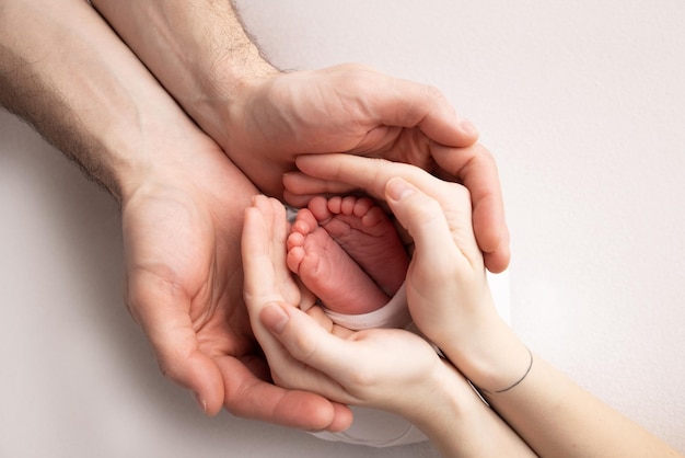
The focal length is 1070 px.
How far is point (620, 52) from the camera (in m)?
0.981
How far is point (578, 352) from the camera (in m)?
0.905
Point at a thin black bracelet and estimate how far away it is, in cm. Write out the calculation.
Position in the image: (524, 375)
Opposite edges: (501, 392), (532, 352)
Size in pixels = √((532 - 501)² + (392 - 352)²) = 51 px
Real size ≈ 3.7 cm
Depth = focal length · real size / size in pixels = 1070 · 3.7 / 51 = 77.6 cm
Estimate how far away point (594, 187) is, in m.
0.947
